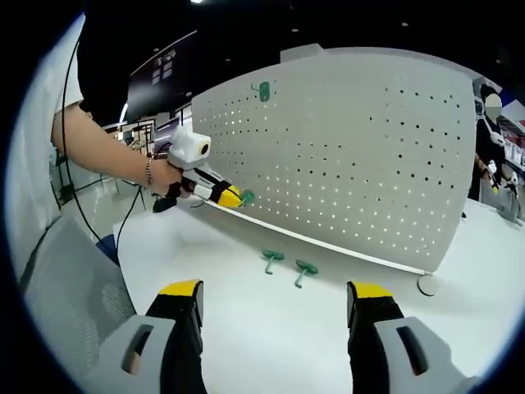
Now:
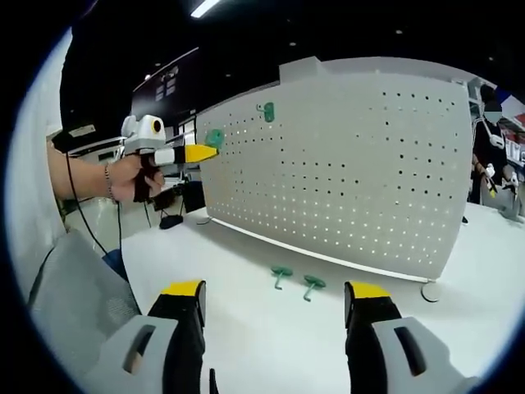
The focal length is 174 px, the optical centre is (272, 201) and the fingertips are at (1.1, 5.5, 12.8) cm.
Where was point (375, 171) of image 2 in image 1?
[373, 154]
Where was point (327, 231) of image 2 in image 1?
[322, 215]
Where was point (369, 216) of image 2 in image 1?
[366, 201]
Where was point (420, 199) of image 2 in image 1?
[420, 186]
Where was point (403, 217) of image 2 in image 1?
[401, 204]
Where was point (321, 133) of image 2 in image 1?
[317, 113]
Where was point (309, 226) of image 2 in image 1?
[303, 209]
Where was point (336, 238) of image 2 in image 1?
[331, 222]
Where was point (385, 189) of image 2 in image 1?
[383, 173]
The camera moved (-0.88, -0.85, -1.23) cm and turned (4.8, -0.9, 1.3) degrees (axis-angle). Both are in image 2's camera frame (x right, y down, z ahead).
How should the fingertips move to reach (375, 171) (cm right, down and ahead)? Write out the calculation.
Same point in image 1: (373, 154)
Lens distortion: too large to triangulate
Depth ≈ 25.1 cm
Right of the camera ≈ 17.2 cm
Down from the camera ≈ -5.0 cm
Offset = (right, down, depth) - fingertips = (17.2, -5.0, 25.1) - (1.1, 5.5, 12.8) = (16.1, -10.5, 12.3) cm
Between the fingers? no
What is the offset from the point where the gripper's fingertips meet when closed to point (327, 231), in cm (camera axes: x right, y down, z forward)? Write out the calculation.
Same point in image 1: (322, 215)
Lens distortion: small
Without the rotation = (322, 215) rotated by (-4.8, 0.9, -1.3) degrees = (326, 229)
Shift in y = 229 - 231 = -2 px, too small to triangulate
Depth ≈ 33.8 cm
Right of the camera ≈ 11.2 cm
Down from the camera ≈ 6.0 cm
Offset = (right, down, depth) - fingertips = (11.2, 6.0, 33.8) - (1.1, 5.5, 12.8) = (10.1, 0.5, 21.0) cm
Between the fingers? no
